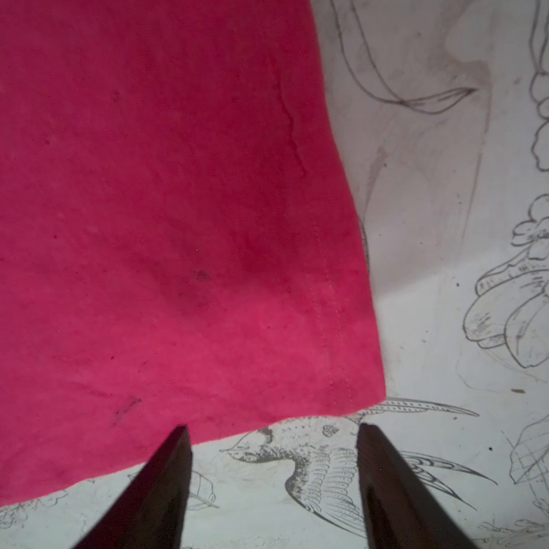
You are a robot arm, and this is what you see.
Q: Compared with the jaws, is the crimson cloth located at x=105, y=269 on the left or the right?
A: left
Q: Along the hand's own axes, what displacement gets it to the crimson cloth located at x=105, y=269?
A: left: 0.062 m, up: 0.039 m, forward: 0.036 m
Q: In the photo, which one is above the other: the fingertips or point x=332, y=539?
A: the fingertips
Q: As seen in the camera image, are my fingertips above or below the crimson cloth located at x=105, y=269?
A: below
